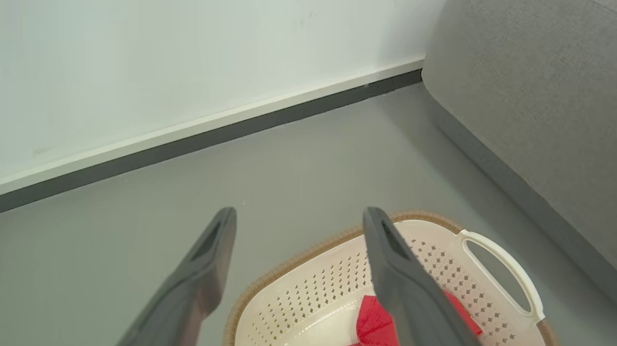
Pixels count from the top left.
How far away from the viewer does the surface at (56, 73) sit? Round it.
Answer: About 0.46 m
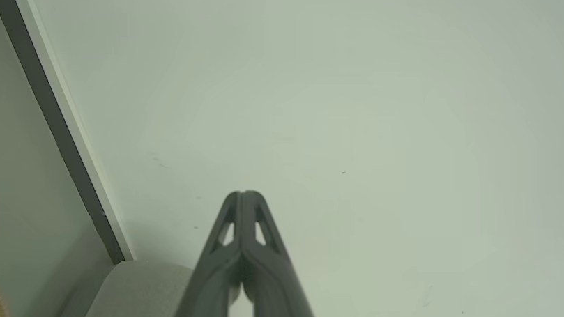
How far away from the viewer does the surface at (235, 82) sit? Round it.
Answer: About 0.61 m
